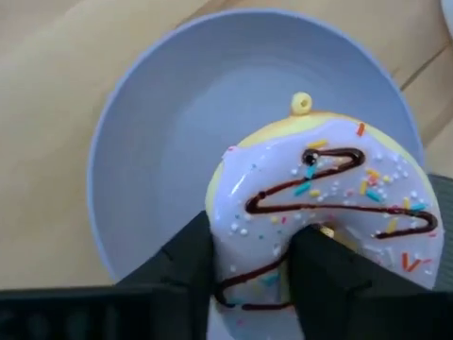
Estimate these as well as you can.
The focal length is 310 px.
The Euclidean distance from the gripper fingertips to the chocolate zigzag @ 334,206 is 33 millimetres.
